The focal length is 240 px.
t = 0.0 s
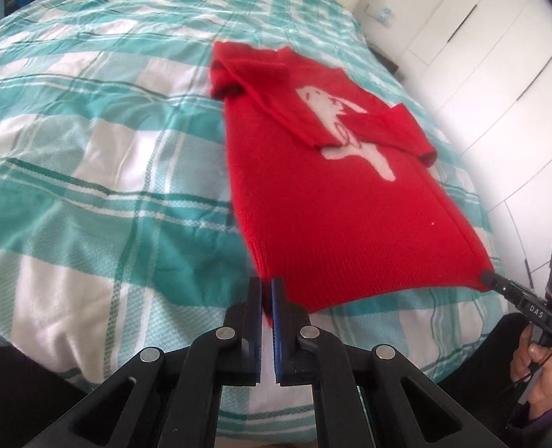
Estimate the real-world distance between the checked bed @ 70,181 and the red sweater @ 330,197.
9.8 inches
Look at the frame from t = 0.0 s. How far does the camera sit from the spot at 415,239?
9.5 inches
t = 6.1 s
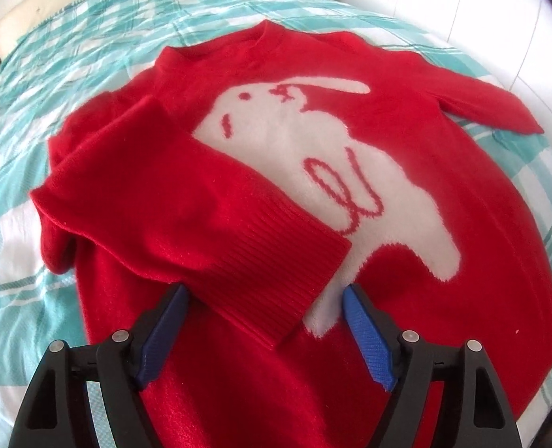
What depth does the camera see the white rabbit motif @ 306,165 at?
5.9 inches
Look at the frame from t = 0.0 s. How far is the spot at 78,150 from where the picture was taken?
6.6 inches
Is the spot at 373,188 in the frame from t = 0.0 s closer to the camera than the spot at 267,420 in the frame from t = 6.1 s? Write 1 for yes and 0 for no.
0
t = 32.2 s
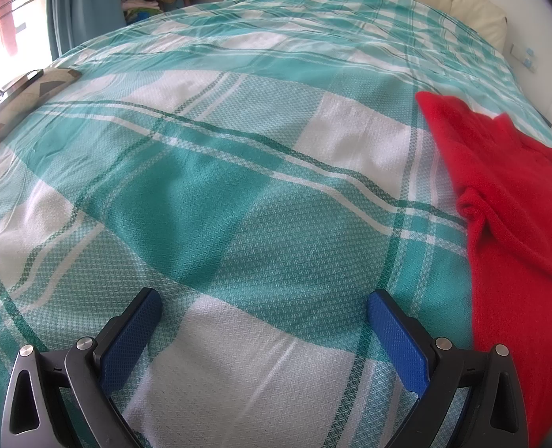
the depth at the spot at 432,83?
8.2 inches
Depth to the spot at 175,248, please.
4.0 inches
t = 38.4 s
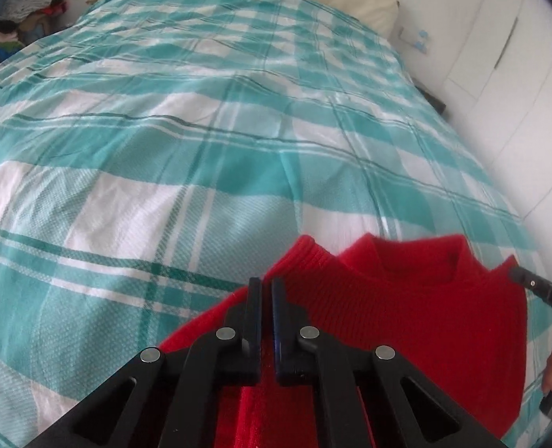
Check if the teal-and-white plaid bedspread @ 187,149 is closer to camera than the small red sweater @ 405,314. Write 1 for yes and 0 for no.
0
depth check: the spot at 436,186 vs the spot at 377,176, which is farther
The spot at 436,186
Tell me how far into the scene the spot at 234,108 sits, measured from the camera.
11.0 inches
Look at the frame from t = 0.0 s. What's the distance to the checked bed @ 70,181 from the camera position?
6.1 inches
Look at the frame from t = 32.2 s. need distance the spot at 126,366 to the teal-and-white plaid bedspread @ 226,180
3.9 inches
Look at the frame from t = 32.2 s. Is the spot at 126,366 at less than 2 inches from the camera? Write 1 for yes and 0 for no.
0
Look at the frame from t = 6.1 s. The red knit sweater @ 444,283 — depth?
4.3 inches
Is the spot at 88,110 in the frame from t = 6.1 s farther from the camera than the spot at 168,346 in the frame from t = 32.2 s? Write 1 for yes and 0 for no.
1
